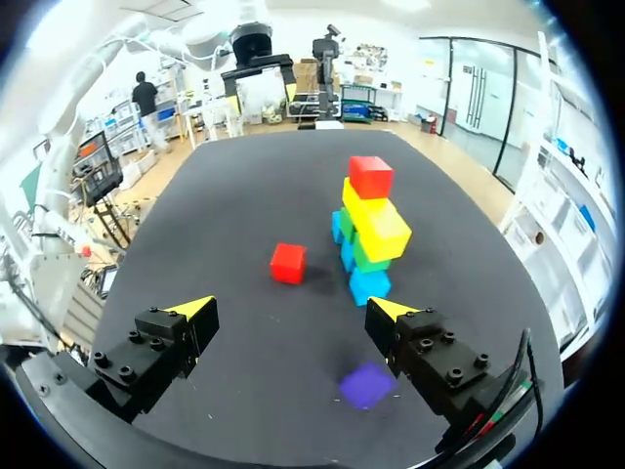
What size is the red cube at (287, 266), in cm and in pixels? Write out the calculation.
Physical size ~ 4.2 cm
Edge pixels: (285, 283), (290, 244)
Apparent size = sqrt((290 - 285)**2 + (283 - 244)**2) = 39 px
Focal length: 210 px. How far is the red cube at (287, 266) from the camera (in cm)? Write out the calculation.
Depth = focal length * physical size / apparent size = 210 * 4.2 / 39 = 22.6 cm
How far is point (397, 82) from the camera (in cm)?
333.1
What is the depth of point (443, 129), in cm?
329.1
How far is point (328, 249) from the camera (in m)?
0.252
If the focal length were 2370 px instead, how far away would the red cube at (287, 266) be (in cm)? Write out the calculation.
Depth = focal length * physical size / apparent size = 2370 * 4.2 / 39 = 255.2 cm
